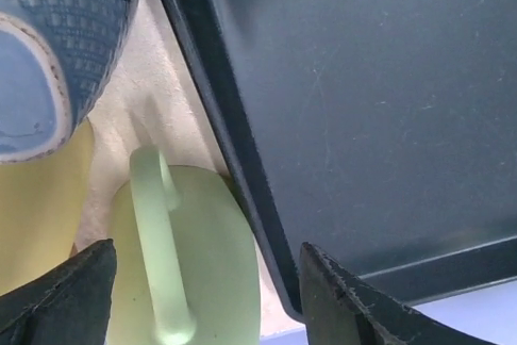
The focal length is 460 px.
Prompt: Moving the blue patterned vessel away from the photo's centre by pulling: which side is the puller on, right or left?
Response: left

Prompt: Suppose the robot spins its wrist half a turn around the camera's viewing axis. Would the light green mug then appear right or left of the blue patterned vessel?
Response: left

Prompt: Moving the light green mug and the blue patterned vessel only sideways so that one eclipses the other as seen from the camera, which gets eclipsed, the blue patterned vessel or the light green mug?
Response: the light green mug

